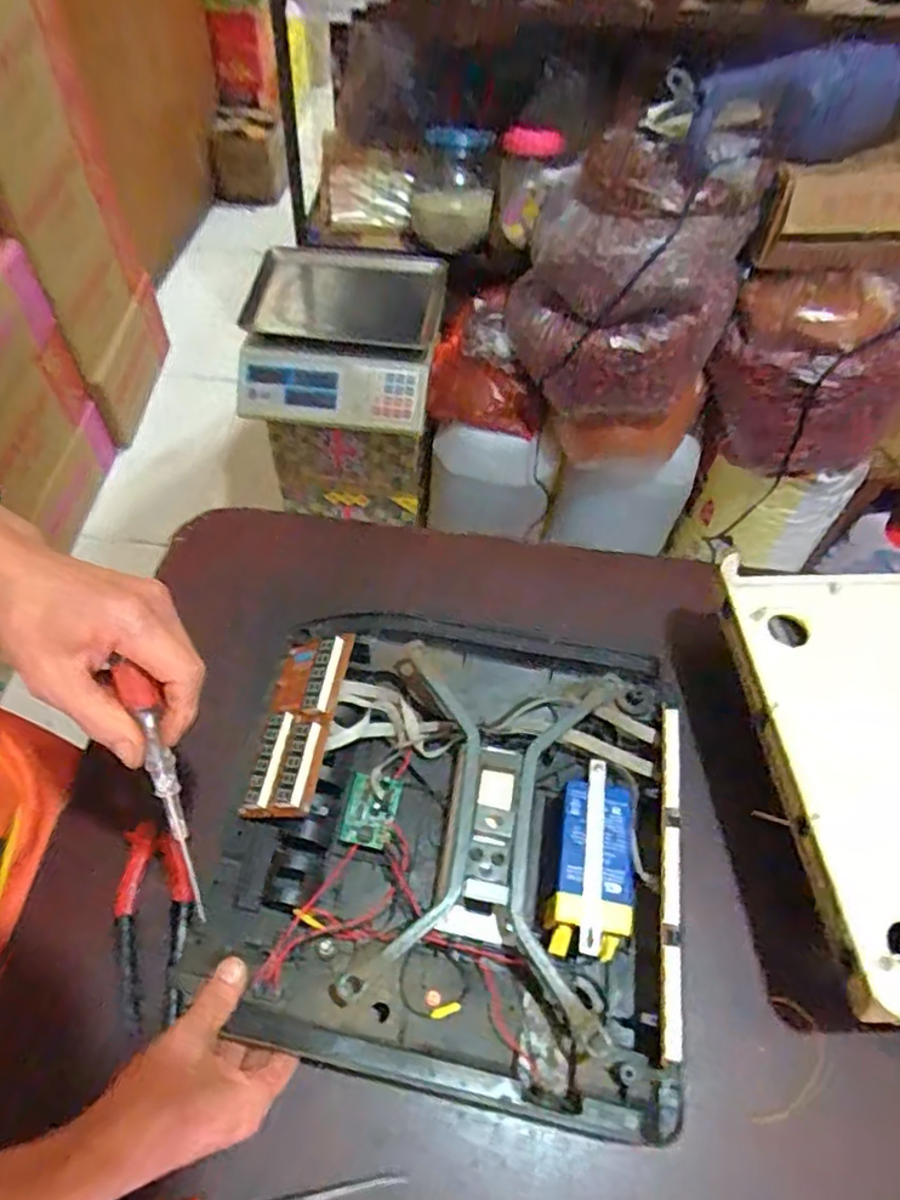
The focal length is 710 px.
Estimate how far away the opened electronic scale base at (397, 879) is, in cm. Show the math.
Edges: (434, 621), (438, 1098)
Real size ≈ 34.7 cm
Size in pixels = sqrt((438 - 434)^2 + (1098 - 621)^2) = 477 px
Depth = focal length * real size / size in pixels = 710 * 34.7 / 477 = 51.6 cm
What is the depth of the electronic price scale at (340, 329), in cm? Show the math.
Edges: (239, 321), (441, 321)
Real size ≈ 36.1 cm
Size in pixels = 441 - 239 = 202 px
Depth = focal length * real size / size in pixels = 710 * 36.1 / 202 = 126.9 cm
